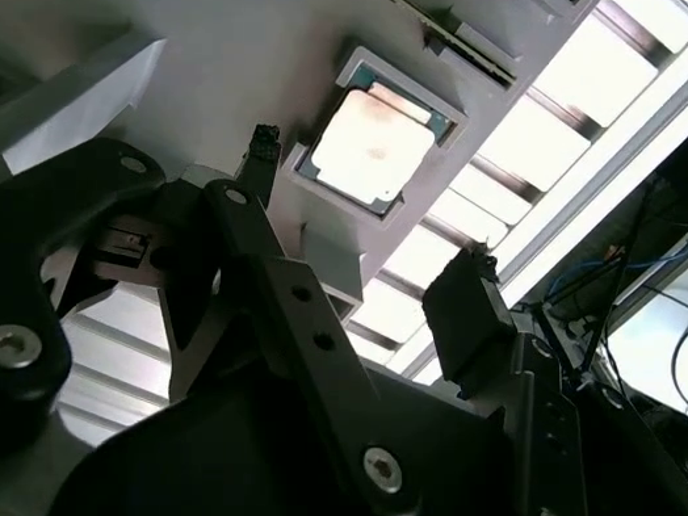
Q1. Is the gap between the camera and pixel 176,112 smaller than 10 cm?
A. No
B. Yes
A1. A

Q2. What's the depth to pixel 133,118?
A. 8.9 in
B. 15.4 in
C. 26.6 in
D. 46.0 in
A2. A

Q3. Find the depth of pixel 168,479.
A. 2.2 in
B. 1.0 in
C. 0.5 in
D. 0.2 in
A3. A

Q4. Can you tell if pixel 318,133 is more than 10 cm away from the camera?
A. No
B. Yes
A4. B

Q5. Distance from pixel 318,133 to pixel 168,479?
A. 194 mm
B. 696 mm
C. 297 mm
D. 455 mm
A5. A

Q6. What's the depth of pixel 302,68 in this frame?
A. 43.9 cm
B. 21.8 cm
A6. B

